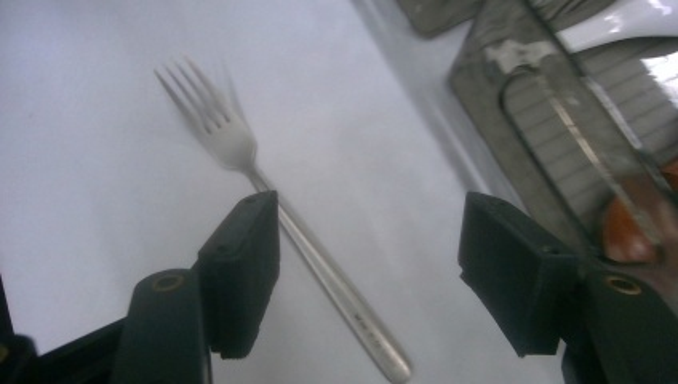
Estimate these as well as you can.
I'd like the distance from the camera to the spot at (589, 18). Around 0.188m.
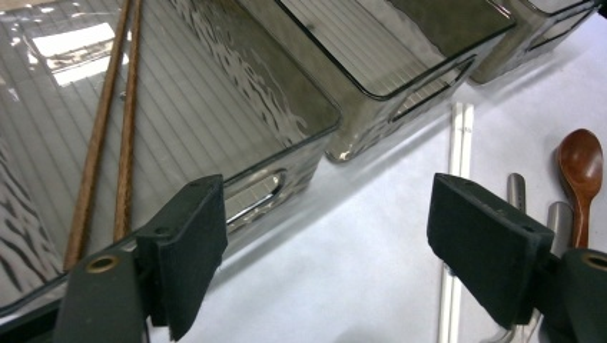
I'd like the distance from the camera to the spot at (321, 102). Around 0.162m.
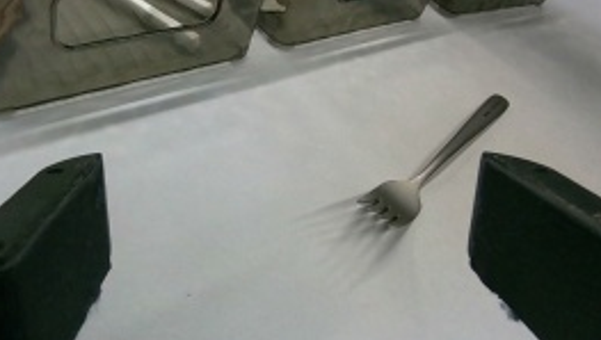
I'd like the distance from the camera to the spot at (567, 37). Around 0.461m.
